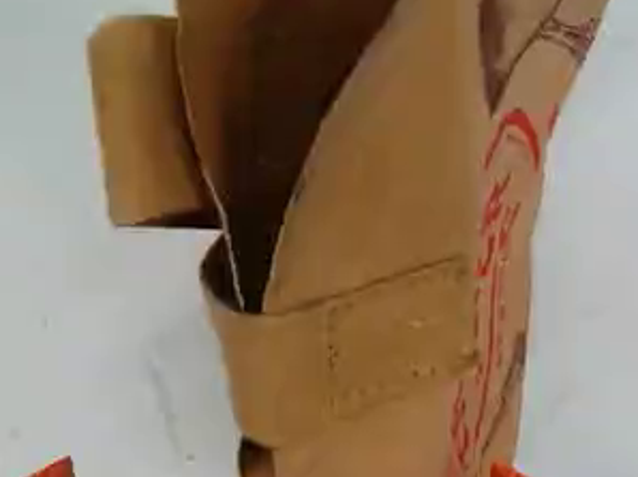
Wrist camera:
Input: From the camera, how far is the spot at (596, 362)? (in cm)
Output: 39.3
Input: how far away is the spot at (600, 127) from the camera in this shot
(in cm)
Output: 37.4
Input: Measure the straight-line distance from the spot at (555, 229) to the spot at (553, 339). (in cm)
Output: 8.1
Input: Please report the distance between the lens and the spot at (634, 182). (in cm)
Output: 37.9
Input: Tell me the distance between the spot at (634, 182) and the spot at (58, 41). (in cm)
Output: 38.8
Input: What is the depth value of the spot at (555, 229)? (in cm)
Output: 38.0
